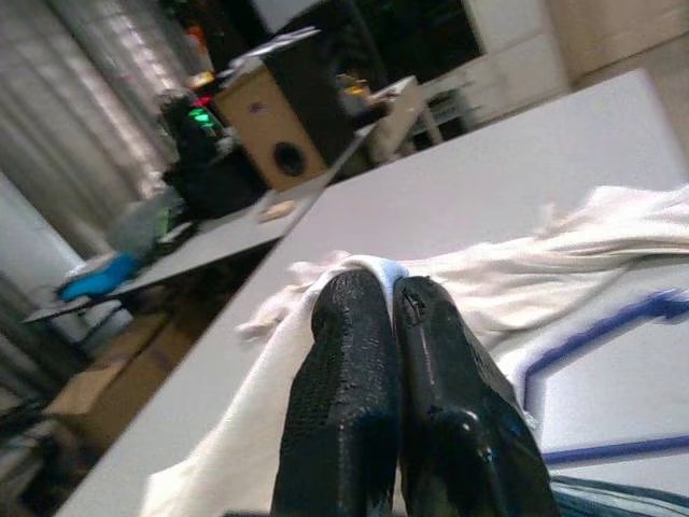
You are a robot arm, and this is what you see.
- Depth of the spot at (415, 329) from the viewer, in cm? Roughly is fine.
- 7 centimetres.
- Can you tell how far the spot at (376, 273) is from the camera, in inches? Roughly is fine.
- 4 inches.
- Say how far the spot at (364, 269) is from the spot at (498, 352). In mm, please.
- 347 millimetres.
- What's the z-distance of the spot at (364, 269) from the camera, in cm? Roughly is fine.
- 9 centimetres.
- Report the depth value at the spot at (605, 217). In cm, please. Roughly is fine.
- 45 centimetres.
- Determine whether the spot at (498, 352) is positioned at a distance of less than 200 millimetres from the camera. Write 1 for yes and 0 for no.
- 0
